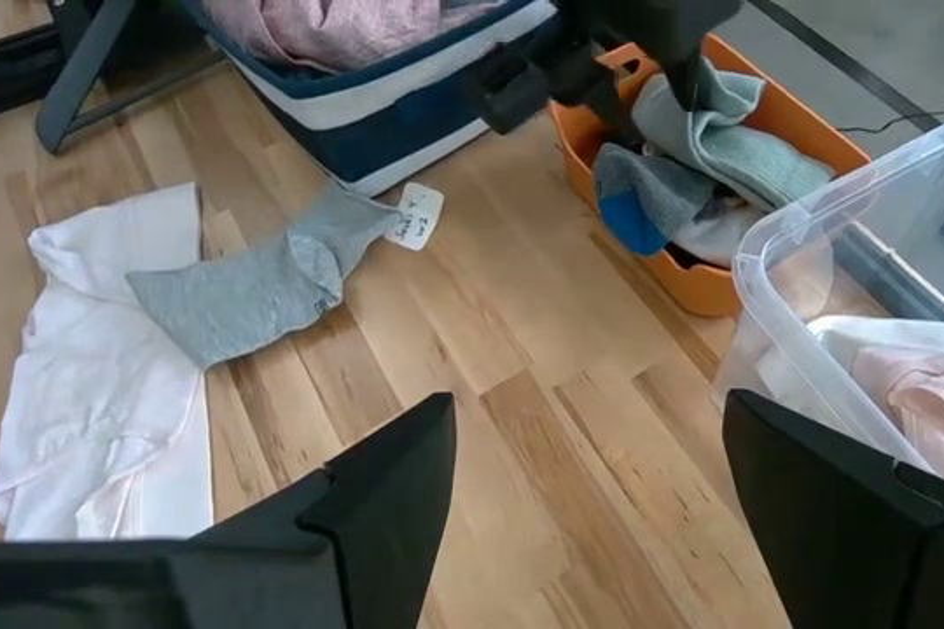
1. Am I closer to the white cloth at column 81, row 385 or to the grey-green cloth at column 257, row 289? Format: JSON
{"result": "grey-green cloth"}
